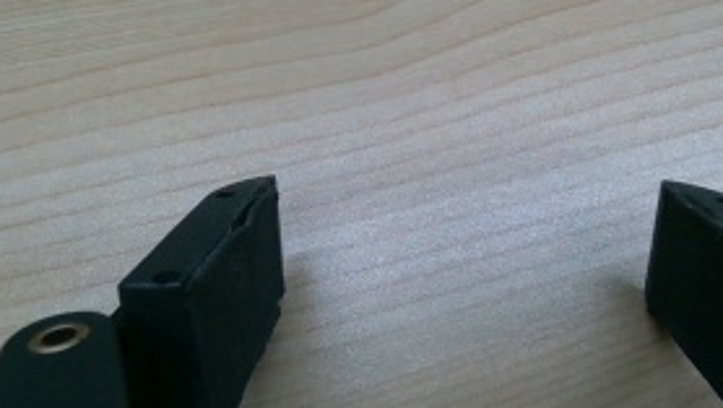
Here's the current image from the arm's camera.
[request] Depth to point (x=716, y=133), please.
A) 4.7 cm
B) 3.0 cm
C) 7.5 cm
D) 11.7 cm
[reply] D
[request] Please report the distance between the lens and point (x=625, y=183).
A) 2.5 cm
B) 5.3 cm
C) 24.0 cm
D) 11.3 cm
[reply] D
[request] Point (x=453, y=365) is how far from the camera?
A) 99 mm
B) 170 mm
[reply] A
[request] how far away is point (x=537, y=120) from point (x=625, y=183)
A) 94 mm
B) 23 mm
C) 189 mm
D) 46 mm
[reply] B
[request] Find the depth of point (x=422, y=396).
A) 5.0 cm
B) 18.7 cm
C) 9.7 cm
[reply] C
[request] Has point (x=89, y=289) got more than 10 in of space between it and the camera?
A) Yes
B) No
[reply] B
